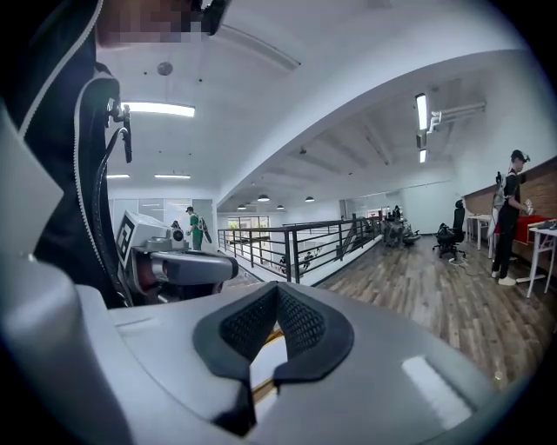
Is the point at x=364, y=116 nearer to the point the photo was taken from than the point at x=218, y=189?
A. Yes
B. No
A. Yes
how far between the point at x=241, y=172 and the point at x=231, y=107
A. 1.52 meters
B. 0.77 meters
A. 1.52 meters
What depth would a depth sensor at the camera report for the point at x=241, y=172?
A. 3.11 meters
B. 2.07 meters
A. 3.11 meters
how far away is the point at x=231, y=107 from the camera in this shot
A. 2.25 meters
B. 4.26 meters
C. 1.19 meters
D. 8.07 meters
A. 2.25 meters
The point at x=285, y=94 further away than the point at x=244, y=273?
A. No
B. Yes
A. No
